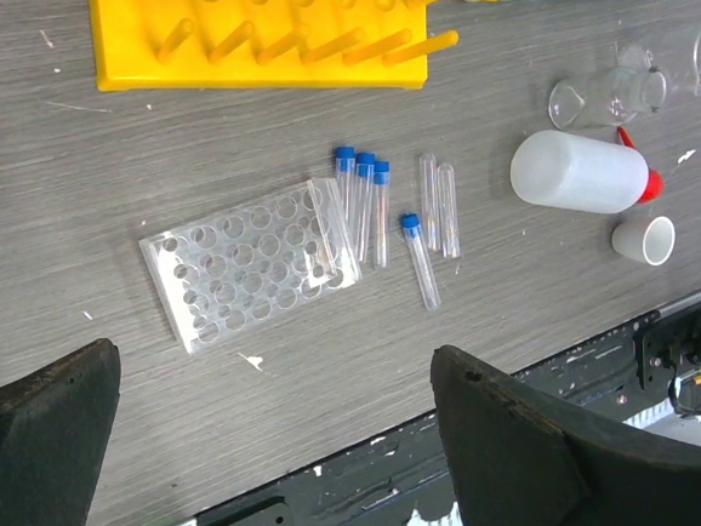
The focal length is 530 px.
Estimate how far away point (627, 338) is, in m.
0.546
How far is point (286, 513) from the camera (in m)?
0.411
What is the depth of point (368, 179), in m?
0.389
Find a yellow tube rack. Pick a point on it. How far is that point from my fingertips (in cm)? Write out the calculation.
Where the fingertips would meet: pixel (273, 348), depth ≈ 14.9 cm
Yellow tube rack: pixel (177, 39), depth ≈ 29.7 cm
Ahead = object depth − fingertip depth = 29.7 − 14.9 = 14.8 cm
Right of the fingertips ≈ -5.7 cm
Down from the fingertips ≈ -15.8 cm
Total distance = √(ahead² + right² + down²) = √(14.8² + (-5.7)² + (-15.8)²) = 22.4 cm
